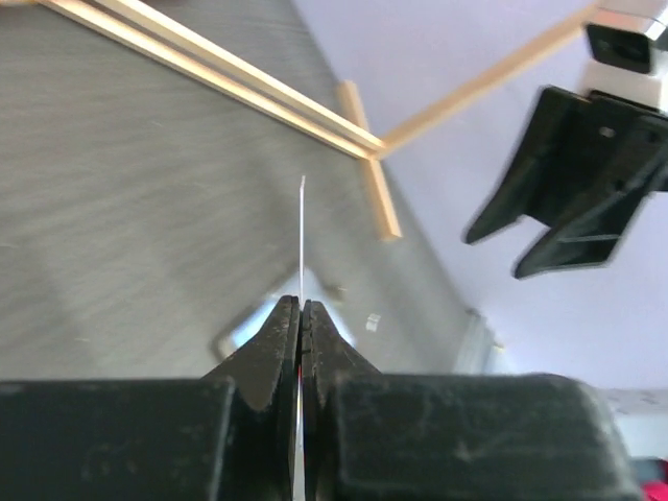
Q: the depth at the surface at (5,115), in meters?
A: 0.286 meters
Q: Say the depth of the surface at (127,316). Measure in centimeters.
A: 29.8 centimeters
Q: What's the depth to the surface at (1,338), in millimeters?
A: 234 millimeters
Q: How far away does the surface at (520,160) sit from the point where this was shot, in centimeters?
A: 33.1 centimeters
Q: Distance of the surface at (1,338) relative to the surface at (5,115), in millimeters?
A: 152 millimeters
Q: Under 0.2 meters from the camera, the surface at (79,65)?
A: No
